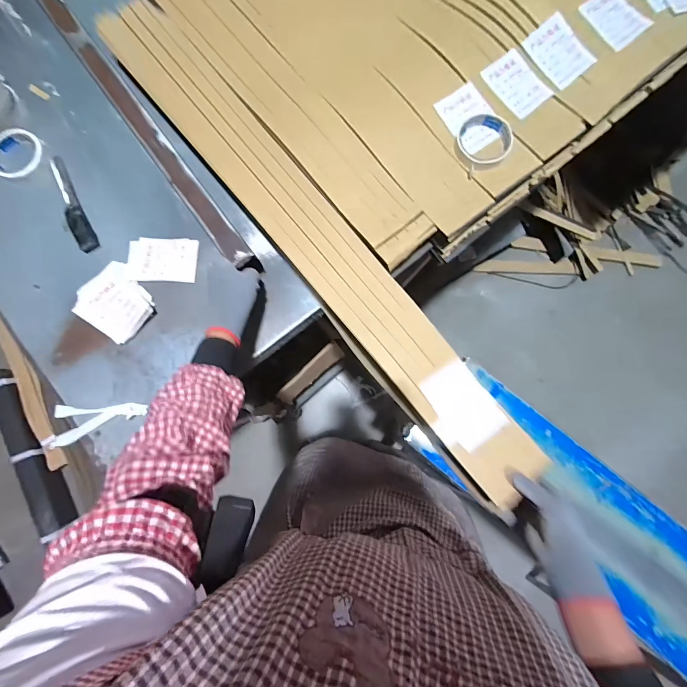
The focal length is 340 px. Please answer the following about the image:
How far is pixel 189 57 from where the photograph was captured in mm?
562

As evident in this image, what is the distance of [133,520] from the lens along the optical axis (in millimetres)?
230

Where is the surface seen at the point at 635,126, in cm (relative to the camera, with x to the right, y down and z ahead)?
(108.2, -80.3, 124.4)

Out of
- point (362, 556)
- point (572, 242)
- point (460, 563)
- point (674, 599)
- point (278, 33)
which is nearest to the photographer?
point (362, 556)

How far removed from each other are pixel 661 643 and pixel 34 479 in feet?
6.091

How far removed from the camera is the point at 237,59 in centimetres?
56.5

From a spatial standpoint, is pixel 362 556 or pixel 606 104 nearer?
pixel 362 556

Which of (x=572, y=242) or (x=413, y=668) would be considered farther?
(x=572, y=242)

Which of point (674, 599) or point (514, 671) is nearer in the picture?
point (514, 671)

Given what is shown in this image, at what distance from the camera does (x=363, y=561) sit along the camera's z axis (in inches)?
9.68

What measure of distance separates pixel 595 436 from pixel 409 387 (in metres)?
1.670

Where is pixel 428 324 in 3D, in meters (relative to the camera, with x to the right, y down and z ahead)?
(0.127, -0.028, 0.497)

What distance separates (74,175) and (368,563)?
0.783m

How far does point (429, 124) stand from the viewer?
54.0cm

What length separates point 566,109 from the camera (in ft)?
1.762

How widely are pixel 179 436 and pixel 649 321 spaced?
1.851m

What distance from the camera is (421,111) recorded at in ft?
1.781

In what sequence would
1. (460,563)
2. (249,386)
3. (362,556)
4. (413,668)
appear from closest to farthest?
(413,668) < (362,556) < (460,563) < (249,386)

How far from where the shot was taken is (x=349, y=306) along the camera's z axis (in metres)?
0.505

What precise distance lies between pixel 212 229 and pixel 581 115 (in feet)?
1.992

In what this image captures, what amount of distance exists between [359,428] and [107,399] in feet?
2.999

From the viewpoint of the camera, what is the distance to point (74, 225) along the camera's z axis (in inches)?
23.06

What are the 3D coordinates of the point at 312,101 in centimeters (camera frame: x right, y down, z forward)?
(-5.1, -40.0, 55.3)
